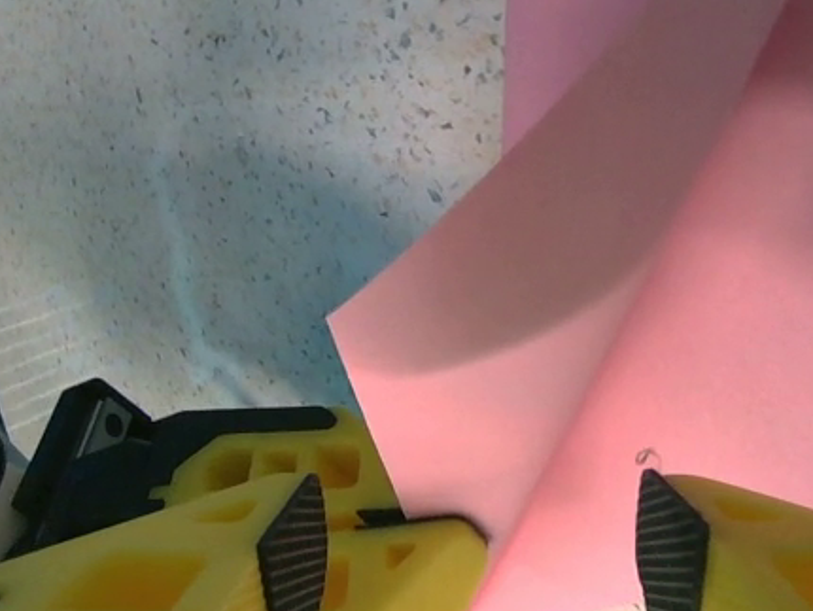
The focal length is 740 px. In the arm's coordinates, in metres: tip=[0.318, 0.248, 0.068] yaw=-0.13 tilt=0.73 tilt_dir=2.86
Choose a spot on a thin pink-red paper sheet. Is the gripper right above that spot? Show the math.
Thin pink-red paper sheet: pixel (761, 254)
Where the gripper would land: (697, 338)
Error right in the picture ≈ 0.009 m
Error up in the picture ≈ 0.019 m
Picture right, in the arm's axes = (cos(yaw), sin(yaw)) = (cos(-0.13), sin(-0.13)) = (0.992, -0.130)
Picture up, in the arm's axes = (-sin(yaw), cos(yaw)) = (0.130, 0.992)
Move = error right · picture right + error up · picture up = 0.009 · (0.992, -0.130) + 0.019 · (0.130, 0.992) = (0.011, 0.018) m
Goal = tip + move = (0.318, 0.248) + (0.011, 0.018) = (0.329, 0.266) m
Length of the move = √(0.011² + 0.018²) = 0.021 m
Lined up (within 0.02 m)? 0.021 ≥ 0.02, so no
